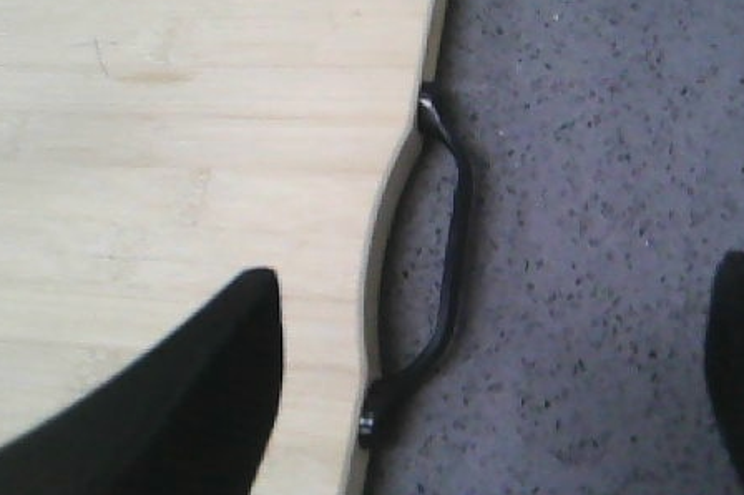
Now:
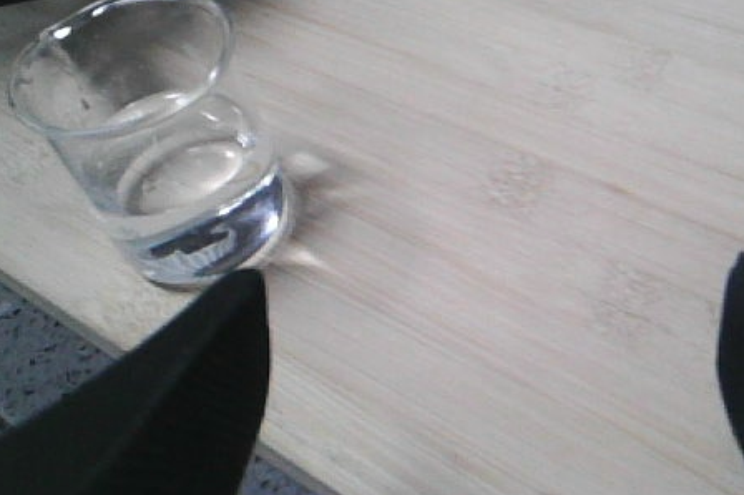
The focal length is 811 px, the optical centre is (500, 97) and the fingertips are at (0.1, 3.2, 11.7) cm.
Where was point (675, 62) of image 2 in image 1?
[215, 179]
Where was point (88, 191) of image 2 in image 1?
out of view
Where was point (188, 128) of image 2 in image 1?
out of view
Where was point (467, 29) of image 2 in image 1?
[16, 214]
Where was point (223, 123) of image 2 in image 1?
out of view
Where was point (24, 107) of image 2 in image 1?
out of view
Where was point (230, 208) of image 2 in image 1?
out of view
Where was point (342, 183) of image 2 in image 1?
out of view
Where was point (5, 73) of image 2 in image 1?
out of view
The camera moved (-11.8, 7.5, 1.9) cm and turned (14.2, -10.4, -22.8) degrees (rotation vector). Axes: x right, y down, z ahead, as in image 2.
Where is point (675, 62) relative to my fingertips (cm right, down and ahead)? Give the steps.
In image 1: (215, 179)
Lens distortion: small
Without the rotation = (215, 179) rotated by (-14.2, 10.4, 22.8) degrees = (313, 287)
Disparity in x = 313 − 675 = -362 px
Pixels from centre = 313 − 500 = -187 px
Depth = (focal length × move right − pixels from centre × move ahead) / disparity = (811 × (-11.8) − (-187) × 1.9) / (-362) = (-9569.8 − (-355.3)) / (-362) = -9214.5 / (-362) = 25.5 cm
Right of the camera = (x − centre x) × depth / focal length = (675 − 500) × 25.5 / 811 = 5.5 cm
Down from the camera = (y − centre y) × depth / focal length = (62 − 97) × 25.5 / 811 = -1.1 cm
Offset = (right, down, depth) − fingertips = (5.5, -1.1, 25.5) − (0.1, 3.2, 11.7) = (5.4, -4.3, 13.8) cm
Between the fingers? no
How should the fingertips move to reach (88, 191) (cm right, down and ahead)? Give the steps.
In image 1: out of view, so can't triangulate
Depth ≈ 18.8 cm
Right of the camera ≈ -9.4 cm
Down from the camera ≈ 2.2 cm
Offset = (right, down, depth) − fingertips = (-9.4, 2.2, 18.8) − (0.1, 3.2, 11.7) = (-9.5, -1.0, 7.1) cm
Between the fingers? no
